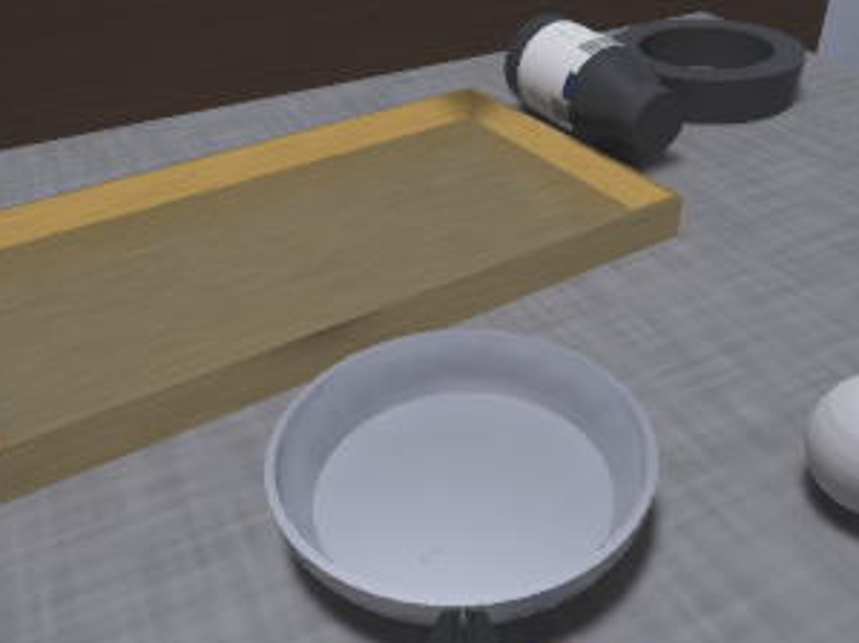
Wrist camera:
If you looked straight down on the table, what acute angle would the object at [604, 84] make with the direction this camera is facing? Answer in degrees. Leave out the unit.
23
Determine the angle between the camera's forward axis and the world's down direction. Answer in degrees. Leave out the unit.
55
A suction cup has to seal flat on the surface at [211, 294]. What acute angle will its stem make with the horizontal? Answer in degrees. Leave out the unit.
90
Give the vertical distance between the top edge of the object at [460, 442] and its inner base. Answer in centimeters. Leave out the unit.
1.8
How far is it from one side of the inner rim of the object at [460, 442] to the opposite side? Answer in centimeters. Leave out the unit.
10.1
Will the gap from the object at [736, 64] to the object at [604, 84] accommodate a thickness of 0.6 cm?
Yes
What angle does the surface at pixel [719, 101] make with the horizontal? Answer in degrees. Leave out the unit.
90
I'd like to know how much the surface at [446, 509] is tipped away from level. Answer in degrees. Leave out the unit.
0
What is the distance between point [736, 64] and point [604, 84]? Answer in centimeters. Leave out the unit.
15.8
